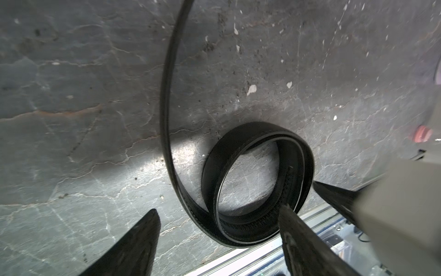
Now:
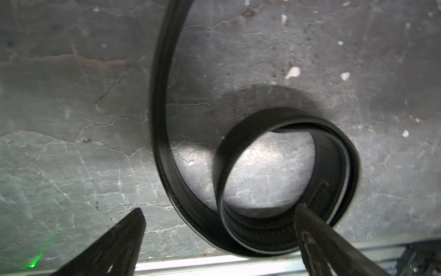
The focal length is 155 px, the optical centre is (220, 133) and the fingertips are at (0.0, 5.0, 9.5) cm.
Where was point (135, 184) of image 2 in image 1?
[125, 222]
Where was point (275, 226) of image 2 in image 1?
[260, 216]
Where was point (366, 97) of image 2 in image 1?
[306, 97]
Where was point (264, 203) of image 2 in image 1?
[247, 200]
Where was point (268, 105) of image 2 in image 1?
[236, 120]
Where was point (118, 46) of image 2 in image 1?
[87, 95]
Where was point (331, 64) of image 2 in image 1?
[278, 78]
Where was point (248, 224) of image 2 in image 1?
[239, 223]
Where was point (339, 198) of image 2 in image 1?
[301, 183]
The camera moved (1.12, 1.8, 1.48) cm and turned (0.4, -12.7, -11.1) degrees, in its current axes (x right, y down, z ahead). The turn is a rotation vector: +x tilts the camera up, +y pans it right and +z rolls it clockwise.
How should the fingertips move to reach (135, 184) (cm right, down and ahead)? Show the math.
Same point in image 1: (125, 222)
Lens distortion: small
With the camera's turn undone = (125, 222) rotated by (-0.4, 12.7, 11.1) degrees = (154, 199)
Disparity in x = 154 − 135 = 19 px
Pixels from centre = 154 − 220 = -66 px
Depth = (focal length × move right − pixels from centre × move ahead) / disparity = (155 × 1.12 − (-66) × 1.48) / 19 = (173.6 − (-97.68)) / 19 = 271.28 / 19 = 14.3 cm
Right of the camera ≈ -7.8 cm
Down from the camera ≈ 4.4 cm
From the fingertips = (right, down, depth) − fingertips = (-7.8, 4.4, 14.3) − (0.0, 5.0, 9.5) = (-7.8, -0.6, 4.8) cm
Between the fingers? no
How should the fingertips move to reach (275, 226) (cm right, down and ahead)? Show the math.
Same point in image 1: (260, 216)
Lens distortion: small
With the camera's turn undone = (260, 216) rotated by (-0.4, 12.7, 11.1) degrees = (281, 234)
Disparity in y = 234 − 226 = 8 px, too small to triangulate
Estimated depth ≈ 16.5 cm
Right of the camera ≈ 6.0 cm
Down from the camera ≈ 9.3 cm
From the fingertips = (right, down, depth) − fingertips = (6.0, 9.3, 16.5) − (0.0, 5.0, 9.5) = (6.0, 4.3, 7.0) cm
Between the fingers? no
